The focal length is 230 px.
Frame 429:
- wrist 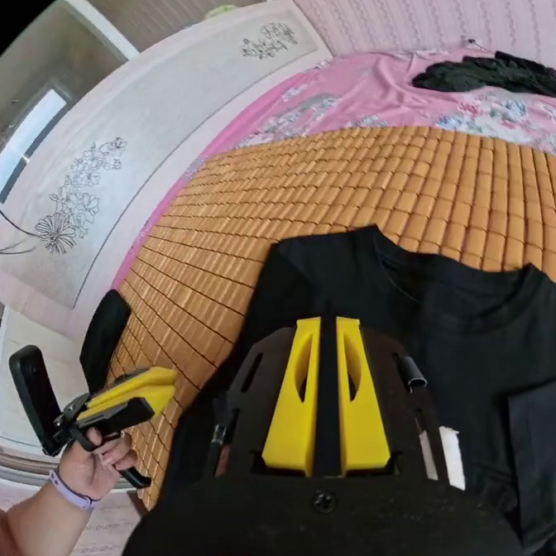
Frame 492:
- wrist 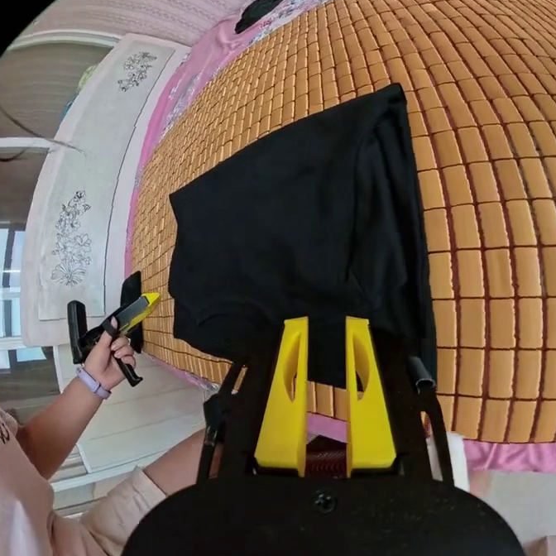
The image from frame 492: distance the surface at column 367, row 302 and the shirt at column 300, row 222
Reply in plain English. The distance from the surface at column 367, row 302 to the shirt at column 300, row 222 is 4.7 in.
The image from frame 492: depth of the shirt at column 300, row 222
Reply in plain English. The estimated depth of the shirt at column 300, row 222 from the camera is 10.4 in.
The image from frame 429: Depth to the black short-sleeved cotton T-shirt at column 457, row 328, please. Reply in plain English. By my estimate, the black short-sleeved cotton T-shirt at column 457, row 328 is 6.9 in from the camera.
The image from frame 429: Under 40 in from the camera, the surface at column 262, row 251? Yes.
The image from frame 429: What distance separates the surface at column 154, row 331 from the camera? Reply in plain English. From where the picture was taken, the surface at column 154, row 331 is about 18.5 in away.
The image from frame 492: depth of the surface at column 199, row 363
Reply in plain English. The camera is separated from the surface at column 199, row 363 by 17.3 in.
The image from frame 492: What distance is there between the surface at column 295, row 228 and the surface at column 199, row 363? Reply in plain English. In the real scene, the surface at column 295, row 228 and the surface at column 199, row 363 are separated by 13.2 in, point to point.
